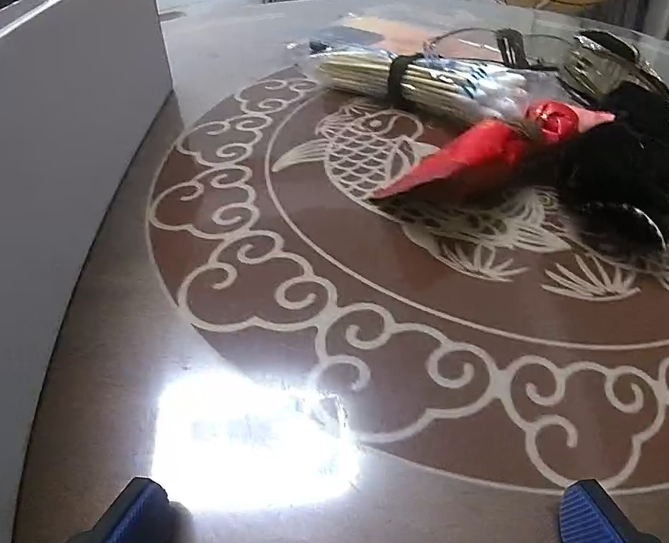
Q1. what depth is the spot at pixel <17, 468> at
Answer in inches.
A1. 4.3

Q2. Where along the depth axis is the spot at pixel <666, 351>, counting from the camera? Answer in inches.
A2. 5.2

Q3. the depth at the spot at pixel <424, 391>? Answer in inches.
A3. 5.0

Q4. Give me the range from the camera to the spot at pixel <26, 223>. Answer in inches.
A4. 5.2

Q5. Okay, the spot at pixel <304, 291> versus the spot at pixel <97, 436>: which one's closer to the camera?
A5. spot at pixel <97, 436>

